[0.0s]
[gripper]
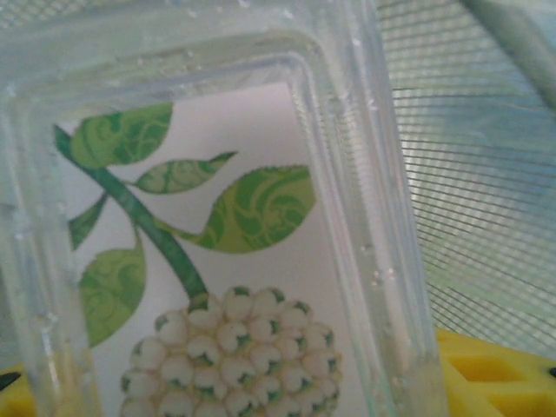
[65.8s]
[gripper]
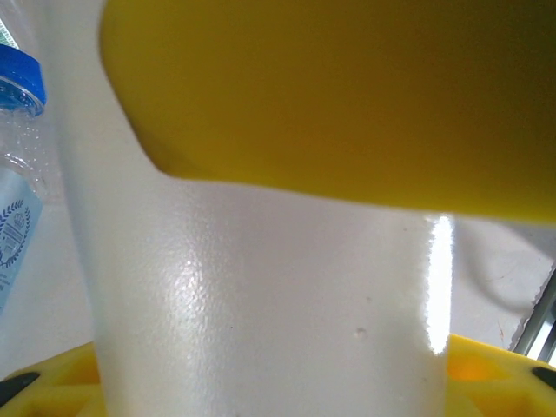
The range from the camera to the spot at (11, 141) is 0.185 m.
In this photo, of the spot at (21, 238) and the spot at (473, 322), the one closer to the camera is the spot at (21, 238).
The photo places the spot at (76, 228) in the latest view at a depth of 0.179 m.
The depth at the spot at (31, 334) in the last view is 0.159 m.
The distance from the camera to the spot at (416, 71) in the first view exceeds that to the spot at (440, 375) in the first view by 0.215 m.
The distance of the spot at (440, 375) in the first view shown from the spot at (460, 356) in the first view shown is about 0.010 m.
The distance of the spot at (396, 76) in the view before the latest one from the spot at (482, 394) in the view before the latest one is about 0.276 m.
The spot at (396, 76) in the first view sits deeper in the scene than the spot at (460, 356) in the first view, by 0.216 m.
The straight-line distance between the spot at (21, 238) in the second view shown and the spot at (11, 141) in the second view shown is 0.071 m.
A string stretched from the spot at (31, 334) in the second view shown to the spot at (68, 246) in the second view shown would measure 0.044 m.
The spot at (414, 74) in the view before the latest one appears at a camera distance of 0.277 m.
